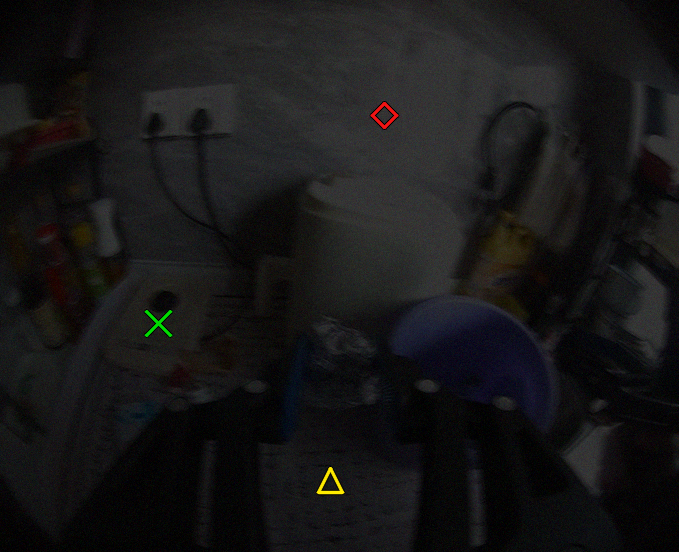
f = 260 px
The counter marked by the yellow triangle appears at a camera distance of 23.7 cm.
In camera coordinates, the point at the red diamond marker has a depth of 38.2 cm.
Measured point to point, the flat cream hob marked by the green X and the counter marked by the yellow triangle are 35.3 cm apart.
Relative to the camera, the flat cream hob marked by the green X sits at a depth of 35.5 cm.
